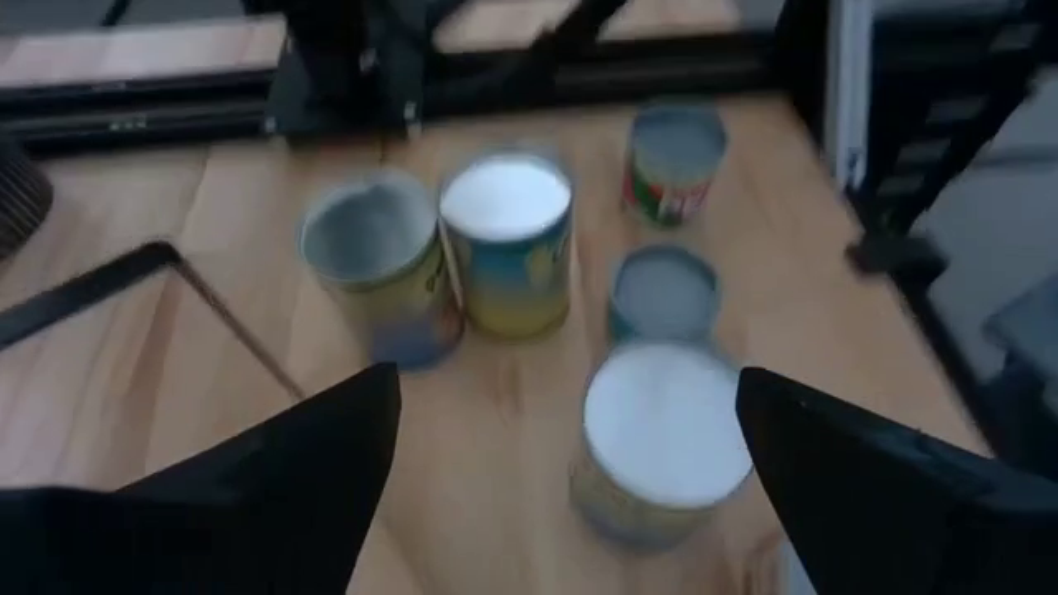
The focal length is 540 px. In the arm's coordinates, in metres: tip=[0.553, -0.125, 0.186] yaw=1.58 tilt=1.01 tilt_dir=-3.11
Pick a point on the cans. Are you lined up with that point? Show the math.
Cans: pixel (657, 438)
Going straight down, the gripper lands at: (568, 578)
Offset right in the image: about 0.032 m
Offset up in the image: about 0.029 m
Image right, in the arm's axes = (cos(yaw), sin(yaw)) = (cos(1.58), sin(1.58)) = (-0.009, 1.000)
Image up, in the arm's axes = (-sin(yaw), cos(yaw)) = (-1.000, -0.009)
Move = offset right * image right + offset up * image up = 0.032 * (-0.009, 1.000) + 0.029 * (-1.000, -0.009) = (-0.029, 0.032) m
Goal = tip + move = (0.553, -0.125) + (-0.029, 0.032) = (0.524, -0.093) m
Distance to move = sqrt((-0.029)^2 + 0.032^2) = 0.043 m
Lined up (within 0.02 m)? 0.043 >= 0.02, so no
